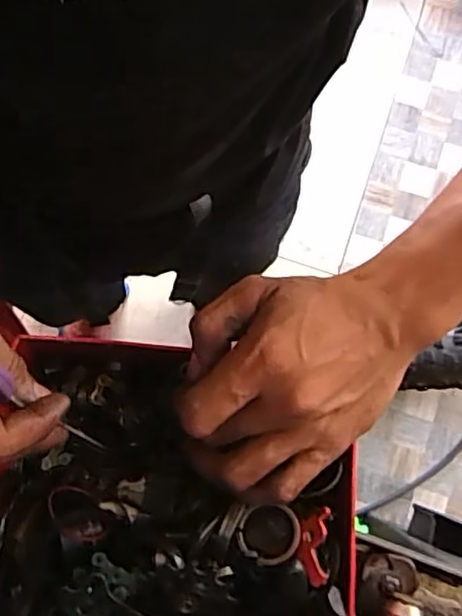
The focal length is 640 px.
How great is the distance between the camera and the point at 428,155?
1469mm

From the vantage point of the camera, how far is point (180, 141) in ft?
1.20

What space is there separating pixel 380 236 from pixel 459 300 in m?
1.10

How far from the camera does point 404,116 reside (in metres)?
1.49

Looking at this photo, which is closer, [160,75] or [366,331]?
[160,75]

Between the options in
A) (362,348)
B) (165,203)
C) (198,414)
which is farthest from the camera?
(165,203)

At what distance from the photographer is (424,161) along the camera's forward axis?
146.7 cm

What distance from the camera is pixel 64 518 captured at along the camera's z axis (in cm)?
34.4

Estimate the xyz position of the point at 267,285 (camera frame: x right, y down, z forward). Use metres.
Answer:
(0.018, -0.012, 0.337)

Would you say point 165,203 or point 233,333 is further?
point 165,203

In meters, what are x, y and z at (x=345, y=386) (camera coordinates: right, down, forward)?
(0.057, 0.039, 0.330)

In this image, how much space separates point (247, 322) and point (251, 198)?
0.21 m

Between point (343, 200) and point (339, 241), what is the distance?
0.320 feet

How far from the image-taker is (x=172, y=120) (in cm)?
34.2

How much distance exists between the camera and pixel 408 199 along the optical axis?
4.727 ft

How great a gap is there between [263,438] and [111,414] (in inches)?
5.25

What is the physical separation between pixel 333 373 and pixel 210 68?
0.523ft

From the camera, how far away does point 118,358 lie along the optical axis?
16.39 inches

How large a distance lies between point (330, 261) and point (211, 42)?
1.14 m

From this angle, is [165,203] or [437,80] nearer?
[165,203]

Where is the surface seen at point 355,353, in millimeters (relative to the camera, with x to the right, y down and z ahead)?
(61, 23, 331)

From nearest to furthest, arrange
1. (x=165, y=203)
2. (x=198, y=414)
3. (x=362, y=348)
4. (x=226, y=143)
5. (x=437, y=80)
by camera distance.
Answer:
(x=198, y=414) < (x=362, y=348) < (x=226, y=143) < (x=165, y=203) < (x=437, y=80)

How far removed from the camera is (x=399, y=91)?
4.920ft
